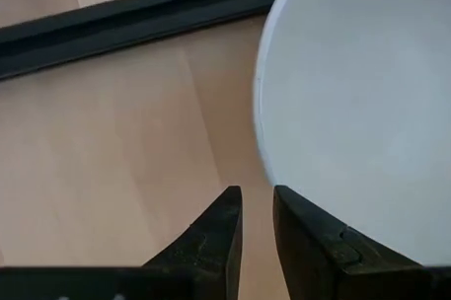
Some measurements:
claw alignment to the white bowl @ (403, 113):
8.8 cm right / 1.2 cm up.
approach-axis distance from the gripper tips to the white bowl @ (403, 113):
7.8 cm.
